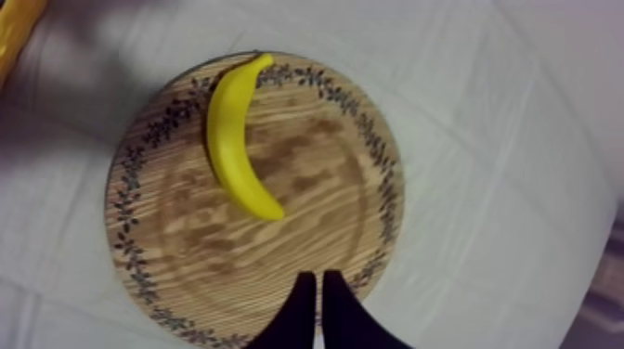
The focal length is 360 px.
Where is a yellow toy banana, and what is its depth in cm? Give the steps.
Position in the image: (235, 90)
Opposite edges: (237, 67), (248, 209)
Size in the image = sqrt((248 - 237)^2 + (209 - 67)^2) = 142 px
True size: about 13.1 cm
Distance = focal length * true size / size in the image = 360 * 13.1 / 142 = 33.2 cm
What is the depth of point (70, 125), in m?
0.275
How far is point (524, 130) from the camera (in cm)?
50.7
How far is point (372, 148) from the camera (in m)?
0.386
